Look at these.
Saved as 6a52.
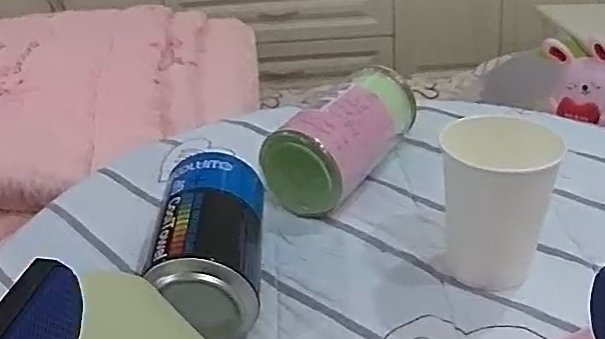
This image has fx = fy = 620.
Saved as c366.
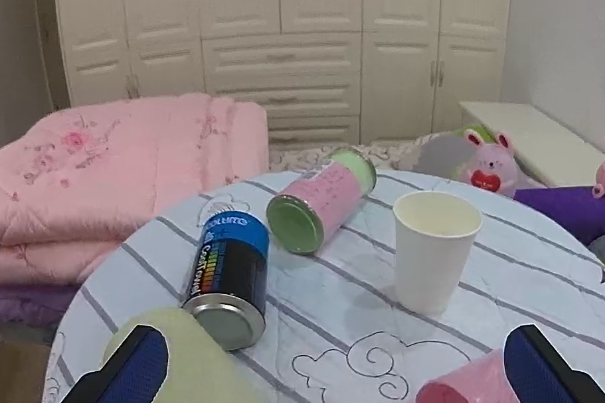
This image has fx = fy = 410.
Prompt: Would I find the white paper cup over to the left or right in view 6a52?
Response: right

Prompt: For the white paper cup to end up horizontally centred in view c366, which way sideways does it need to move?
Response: left

